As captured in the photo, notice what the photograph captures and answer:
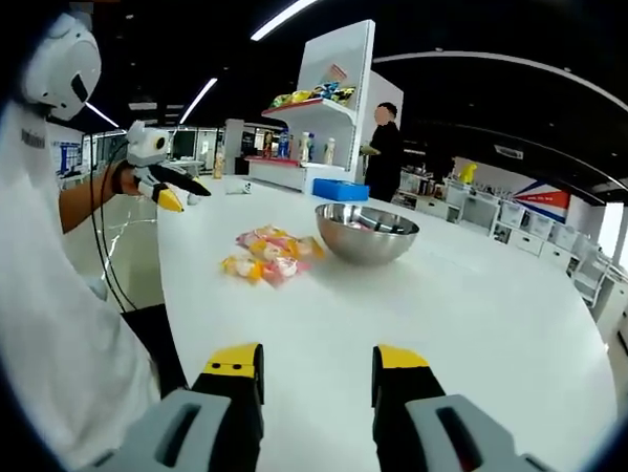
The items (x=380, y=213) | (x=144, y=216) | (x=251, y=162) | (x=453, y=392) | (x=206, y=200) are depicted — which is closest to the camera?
(x=453, y=392)

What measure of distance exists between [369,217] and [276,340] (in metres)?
0.341

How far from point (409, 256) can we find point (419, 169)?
2.512m

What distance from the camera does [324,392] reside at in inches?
6.15

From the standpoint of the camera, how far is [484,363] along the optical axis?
0.567 feet

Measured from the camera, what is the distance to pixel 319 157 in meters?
1.417

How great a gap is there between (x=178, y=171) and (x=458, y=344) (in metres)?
0.534

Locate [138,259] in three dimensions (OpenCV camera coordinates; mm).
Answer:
(-1827, 234, 1759)

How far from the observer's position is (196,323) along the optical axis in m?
0.212

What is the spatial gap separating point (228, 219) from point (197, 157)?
670.6cm

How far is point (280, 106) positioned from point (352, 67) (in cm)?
56.1

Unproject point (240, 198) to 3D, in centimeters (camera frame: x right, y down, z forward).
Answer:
(-30.9, -15.7, 88.8)

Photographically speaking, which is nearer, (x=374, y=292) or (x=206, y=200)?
(x=374, y=292)

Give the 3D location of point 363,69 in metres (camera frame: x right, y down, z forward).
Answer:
(0.303, -1.071, 1.100)

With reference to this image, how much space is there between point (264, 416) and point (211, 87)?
5.617 metres

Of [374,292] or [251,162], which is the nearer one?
[374,292]

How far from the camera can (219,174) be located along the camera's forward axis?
1519 millimetres

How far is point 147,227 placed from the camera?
2.588 meters

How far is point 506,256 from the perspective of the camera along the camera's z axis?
1.962 ft

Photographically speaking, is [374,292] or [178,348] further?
[374,292]

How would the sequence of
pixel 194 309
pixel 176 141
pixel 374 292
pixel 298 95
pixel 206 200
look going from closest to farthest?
pixel 194 309, pixel 374 292, pixel 206 200, pixel 298 95, pixel 176 141

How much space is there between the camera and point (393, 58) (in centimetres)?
223.9

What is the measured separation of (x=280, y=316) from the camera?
0.828ft
